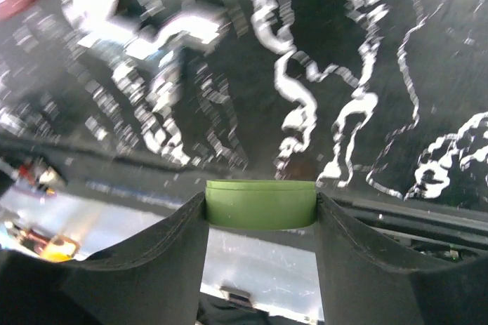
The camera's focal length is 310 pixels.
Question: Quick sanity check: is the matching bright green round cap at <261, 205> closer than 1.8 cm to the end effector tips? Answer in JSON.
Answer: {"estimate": false}

